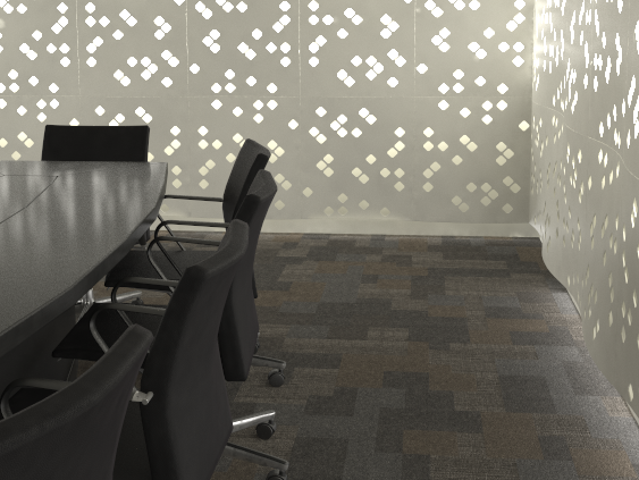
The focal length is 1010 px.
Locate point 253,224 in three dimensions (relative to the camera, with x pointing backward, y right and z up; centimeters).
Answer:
(-235, -15, 4)

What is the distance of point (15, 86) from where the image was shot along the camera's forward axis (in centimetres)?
551

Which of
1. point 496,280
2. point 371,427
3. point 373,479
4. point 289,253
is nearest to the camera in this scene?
point 373,479

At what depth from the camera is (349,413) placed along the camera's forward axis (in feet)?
9.90

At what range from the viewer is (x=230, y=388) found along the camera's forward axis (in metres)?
3.22

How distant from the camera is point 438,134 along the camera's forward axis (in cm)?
520

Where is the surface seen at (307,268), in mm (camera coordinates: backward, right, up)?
(-4748, -59, -131)

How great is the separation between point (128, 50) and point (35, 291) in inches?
142

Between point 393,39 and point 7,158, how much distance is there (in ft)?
7.19

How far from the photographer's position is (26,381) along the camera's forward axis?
1664 mm

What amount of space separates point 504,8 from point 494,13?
55 millimetres

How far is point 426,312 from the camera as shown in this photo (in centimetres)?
403

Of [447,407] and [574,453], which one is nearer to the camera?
[574,453]

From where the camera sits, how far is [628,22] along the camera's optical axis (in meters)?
2.71

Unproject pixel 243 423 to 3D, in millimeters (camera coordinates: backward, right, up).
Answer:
(-2754, -206, -494)

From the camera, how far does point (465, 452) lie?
9.04 feet

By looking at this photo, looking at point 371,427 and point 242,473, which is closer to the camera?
point 242,473

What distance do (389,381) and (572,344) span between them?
78 cm

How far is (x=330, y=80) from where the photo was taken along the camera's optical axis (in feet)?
17.0

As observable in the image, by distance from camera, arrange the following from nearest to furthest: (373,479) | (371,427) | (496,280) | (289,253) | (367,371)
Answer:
(373,479), (371,427), (367,371), (496,280), (289,253)

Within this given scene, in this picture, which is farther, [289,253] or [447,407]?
[289,253]

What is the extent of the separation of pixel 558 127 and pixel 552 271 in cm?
61
